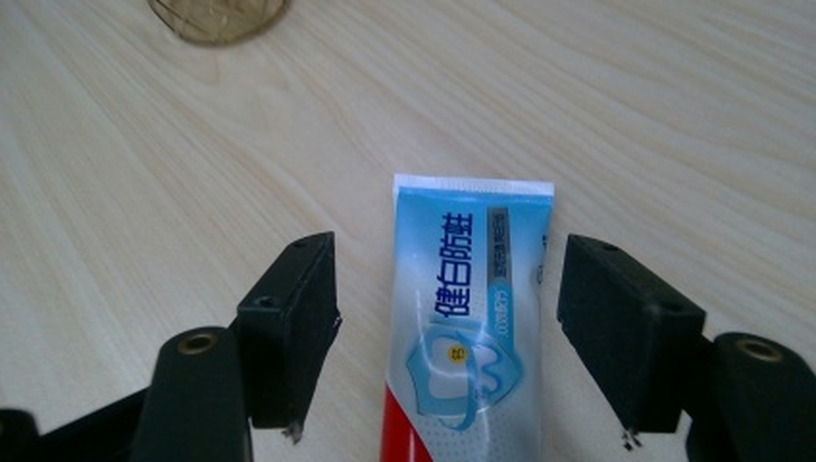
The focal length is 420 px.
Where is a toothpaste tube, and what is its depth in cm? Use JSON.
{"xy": [474, 293], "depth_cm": 13.2}
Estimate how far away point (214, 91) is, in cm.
20.1
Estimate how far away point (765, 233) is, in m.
0.149
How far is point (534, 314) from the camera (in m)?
0.135
